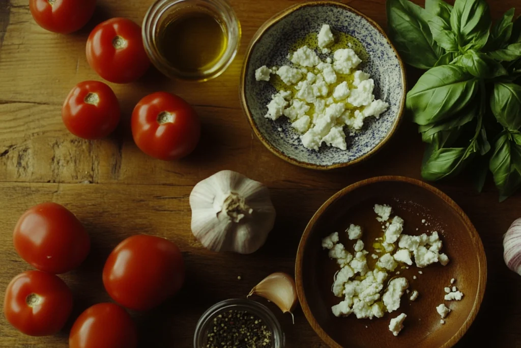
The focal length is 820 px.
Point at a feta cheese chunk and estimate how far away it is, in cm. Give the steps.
Location: (394, 293)
Opposite edges: (387, 311), (402, 277)
Apparent size = sqrt((402 - 387)^2 + (311 - 277)^2) = 37 px
Physical size ≈ 2.4 cm
Distance = focal length * physical size / apparent size = 820 * 2.4 / 37 = 53.2 cm
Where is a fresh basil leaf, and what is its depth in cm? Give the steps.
Location: (440, 94)
Opposite edges: (410, 111), (472, 75)
Apparent size = sqrt((472 - 410)^2 + (111 - 75)^2) = 72 px
Physical size ≈ 4.3 cm
Distance = focal length * physical size / apparent size = 820 * 4.3 / 72 = 49.0 cm
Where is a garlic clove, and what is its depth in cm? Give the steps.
Location: (278, 291)
Opposite edges: (261, 280), (296, 303)
Apparent size = sqrt((296 - 261)^2 + (303 - 280)^2) = 42 px
Physical size ≈ 2.7 cm
Distance = focal length * physical size / apparent size = 820 * 2.7 / 42 = 52.7 cm
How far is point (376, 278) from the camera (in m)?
0.535
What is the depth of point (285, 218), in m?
0.548
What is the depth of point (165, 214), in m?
0.545
